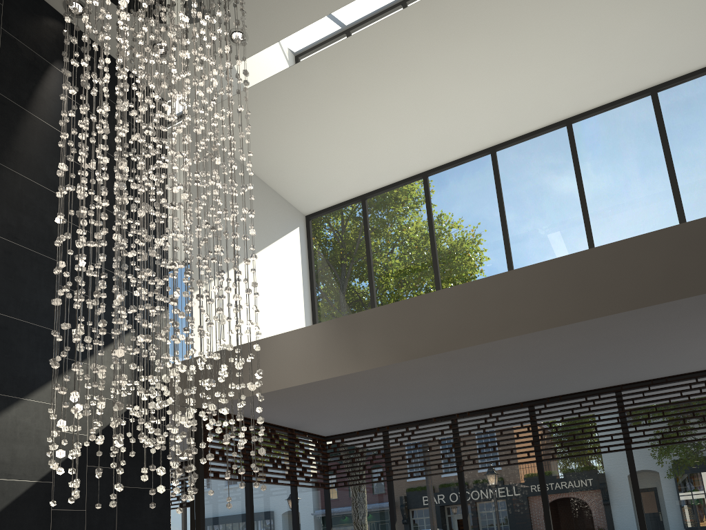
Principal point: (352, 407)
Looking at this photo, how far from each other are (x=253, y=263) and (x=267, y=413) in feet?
6.48

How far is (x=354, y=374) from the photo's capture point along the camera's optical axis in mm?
4844

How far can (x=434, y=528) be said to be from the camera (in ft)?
21.9

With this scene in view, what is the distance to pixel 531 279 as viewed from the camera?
4240 mm

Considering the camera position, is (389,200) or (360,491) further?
(389,200)

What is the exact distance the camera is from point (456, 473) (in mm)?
6666

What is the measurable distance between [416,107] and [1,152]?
4.07 meters

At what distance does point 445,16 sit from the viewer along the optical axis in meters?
5.28

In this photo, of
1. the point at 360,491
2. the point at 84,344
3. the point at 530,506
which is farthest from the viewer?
the point at 360,491

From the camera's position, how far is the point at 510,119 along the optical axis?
6658mm

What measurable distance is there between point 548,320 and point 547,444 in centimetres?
237

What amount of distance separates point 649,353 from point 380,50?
3.70 metres

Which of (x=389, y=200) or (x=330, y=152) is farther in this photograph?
(x=389, y=200)

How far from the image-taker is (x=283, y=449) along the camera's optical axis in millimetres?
6560

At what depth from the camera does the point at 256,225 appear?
23.3 feet

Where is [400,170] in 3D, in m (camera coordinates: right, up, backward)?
(0.60, 2.96, -7.42)

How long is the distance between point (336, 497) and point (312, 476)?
450 millimetres

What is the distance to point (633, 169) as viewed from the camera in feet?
20.7

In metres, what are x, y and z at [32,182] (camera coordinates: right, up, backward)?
(-2.38, 1.68, -4.43)

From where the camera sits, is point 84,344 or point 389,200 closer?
point 84,344

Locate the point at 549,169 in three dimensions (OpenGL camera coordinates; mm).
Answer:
(2224, 2702, -6740)

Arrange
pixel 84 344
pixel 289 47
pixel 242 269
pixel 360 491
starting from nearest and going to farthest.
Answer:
pixel 84 344 < pixel 289 47 < pixel 242 269 < pixel 360 491

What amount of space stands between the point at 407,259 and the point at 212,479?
3693 mm
